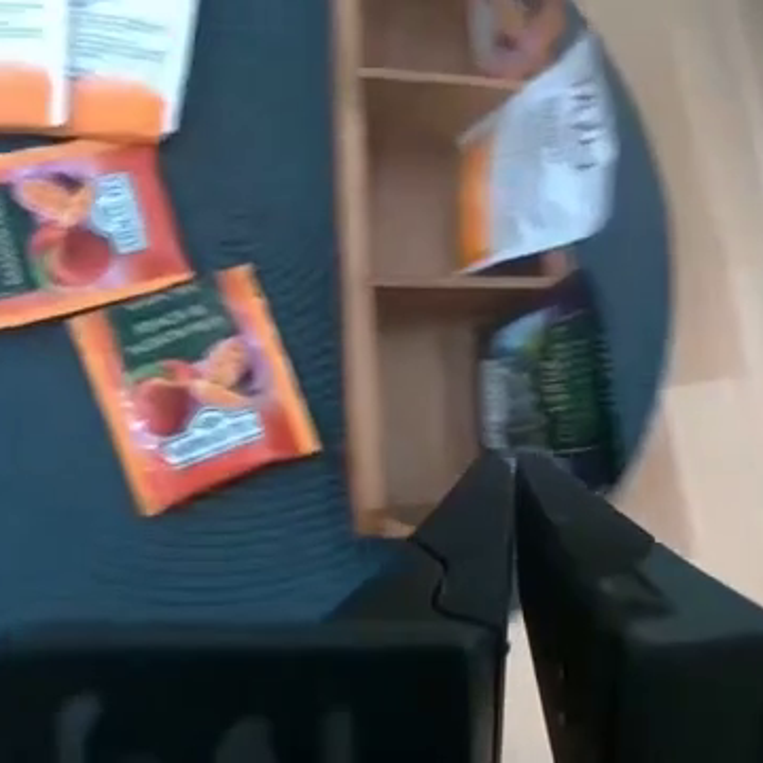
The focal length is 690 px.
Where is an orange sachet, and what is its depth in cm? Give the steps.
Position in the image: (185, 359)
Endpoints: (160, 292), (231, 480)
Size in the image = √((231 − 160)² + (480 − 292)²) = 201 px
Real size ≈ 7.5 cm
Distance from the camera = focal length × real size ÷ size in the image = 690 × 7.5 ÷ 201 = 25.7 cm
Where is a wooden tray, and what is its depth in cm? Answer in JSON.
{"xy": [412, 92], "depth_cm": 26.0}
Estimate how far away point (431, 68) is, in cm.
29.6
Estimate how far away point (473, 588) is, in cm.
6.5
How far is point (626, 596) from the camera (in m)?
0.064
